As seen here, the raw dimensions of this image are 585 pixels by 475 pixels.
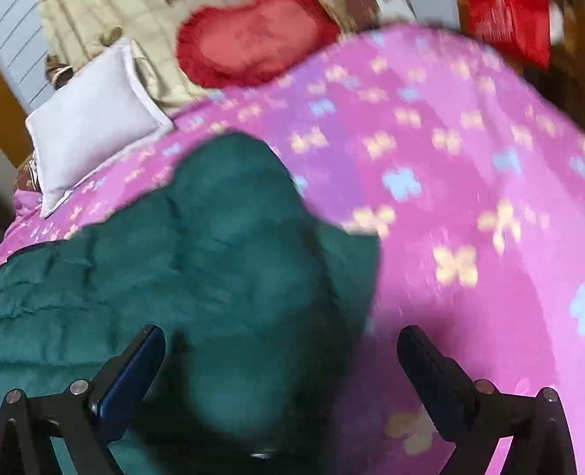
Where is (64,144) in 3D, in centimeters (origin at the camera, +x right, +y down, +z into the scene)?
(-57.5, -25.0, 49.3)

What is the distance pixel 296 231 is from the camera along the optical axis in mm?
144

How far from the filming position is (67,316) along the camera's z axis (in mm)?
140

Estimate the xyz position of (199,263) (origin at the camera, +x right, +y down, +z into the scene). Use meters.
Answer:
(-0.052, 0.014, 0.147)

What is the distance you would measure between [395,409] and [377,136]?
283 millimetres

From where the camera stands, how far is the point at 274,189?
158mm

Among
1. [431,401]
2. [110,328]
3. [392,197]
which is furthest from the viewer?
[392,197]

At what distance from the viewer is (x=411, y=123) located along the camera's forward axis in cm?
30.5

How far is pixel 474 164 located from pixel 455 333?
0.185 meters

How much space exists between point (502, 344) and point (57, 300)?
1.048 feet

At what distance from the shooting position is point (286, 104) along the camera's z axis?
1.413 feet

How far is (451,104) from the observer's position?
0.314 m

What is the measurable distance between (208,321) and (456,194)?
22.9 centimetres

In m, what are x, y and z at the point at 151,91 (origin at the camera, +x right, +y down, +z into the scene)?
(-0.387, -0.418, 0.620)

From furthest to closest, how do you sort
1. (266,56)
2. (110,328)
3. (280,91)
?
1. (266,56)
2. (280,91)
3. (110,328)

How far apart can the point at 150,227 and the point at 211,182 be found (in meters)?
0.055

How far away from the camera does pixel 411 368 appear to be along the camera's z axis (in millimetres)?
91

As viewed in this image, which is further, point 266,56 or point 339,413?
point 266,56

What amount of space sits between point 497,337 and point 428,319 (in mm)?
54

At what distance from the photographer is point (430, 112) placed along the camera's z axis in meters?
0.314

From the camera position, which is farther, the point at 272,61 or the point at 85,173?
the point at 272,61

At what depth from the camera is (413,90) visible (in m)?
0.364

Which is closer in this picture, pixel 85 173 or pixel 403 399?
pixel 403 399
